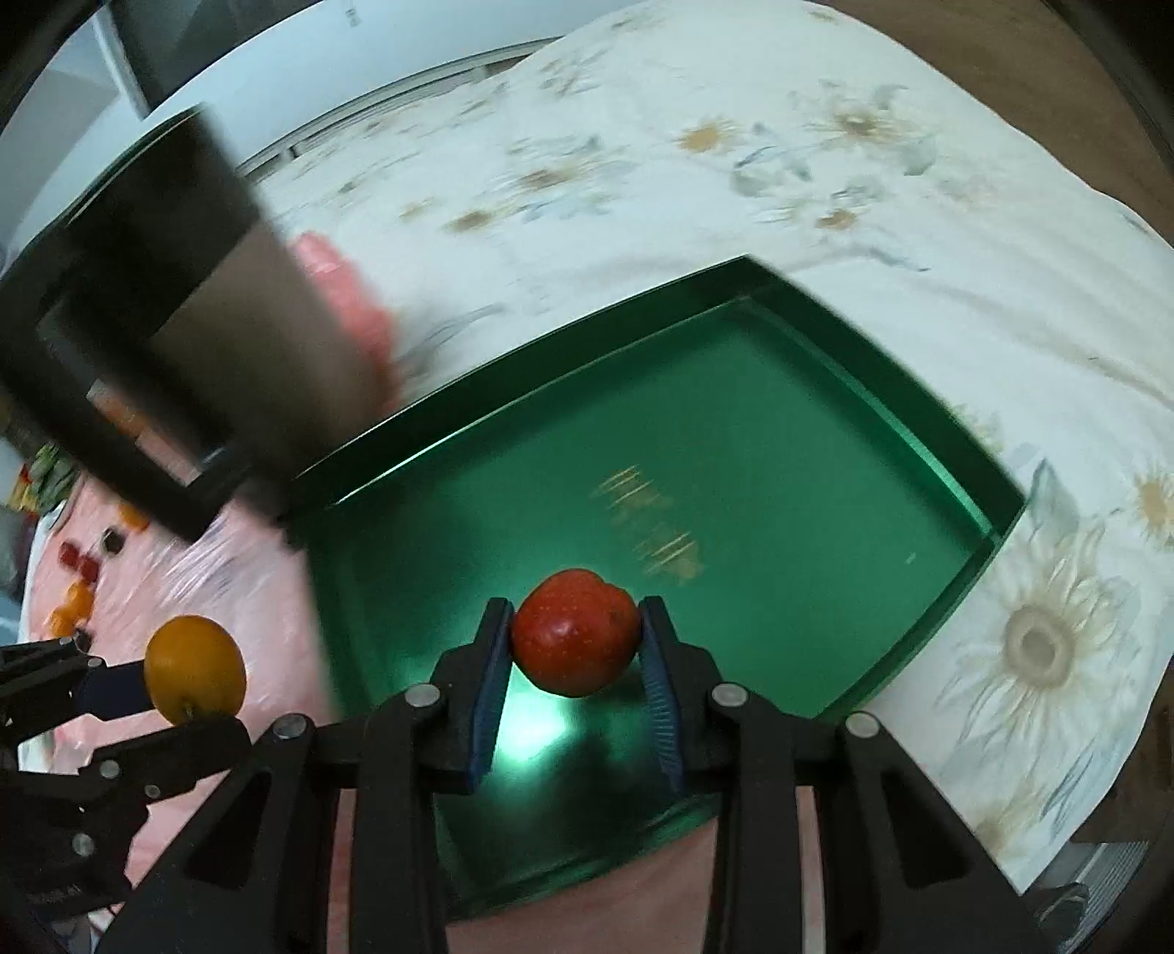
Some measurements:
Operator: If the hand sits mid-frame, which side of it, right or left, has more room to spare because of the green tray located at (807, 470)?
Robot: left
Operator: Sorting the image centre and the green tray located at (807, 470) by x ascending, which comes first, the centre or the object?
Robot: the centre
